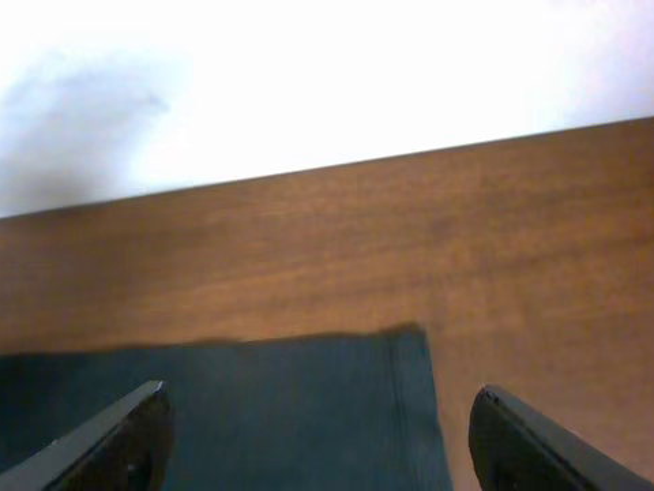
- Tell me the distance from the viewpoint to the spot at column 611, row 291.
- About 300 millimeters.
- For this image, determine the depth of the spot at column 510, row 164.
- About 346 millimeters.
- Estimate the distance between the camera and the spot at column 560, row 332.
- About 293 millimeters.
